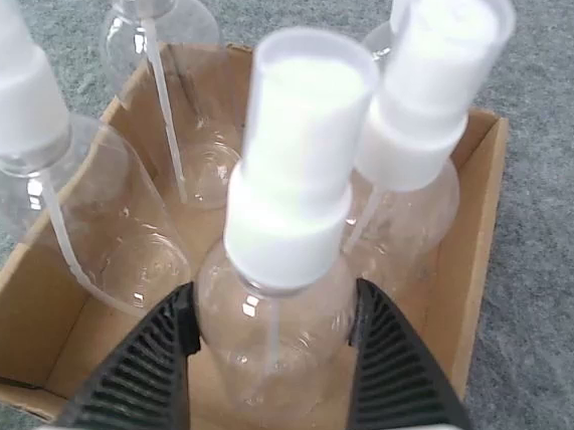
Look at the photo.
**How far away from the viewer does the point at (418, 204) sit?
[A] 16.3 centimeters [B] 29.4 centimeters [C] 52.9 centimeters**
A

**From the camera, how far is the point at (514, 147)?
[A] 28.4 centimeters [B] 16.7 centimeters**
A

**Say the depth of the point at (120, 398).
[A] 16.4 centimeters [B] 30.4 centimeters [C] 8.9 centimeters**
C

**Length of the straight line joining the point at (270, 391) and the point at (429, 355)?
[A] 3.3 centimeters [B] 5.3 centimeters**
B

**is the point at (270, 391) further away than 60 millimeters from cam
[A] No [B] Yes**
B

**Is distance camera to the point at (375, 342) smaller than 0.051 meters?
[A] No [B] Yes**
A

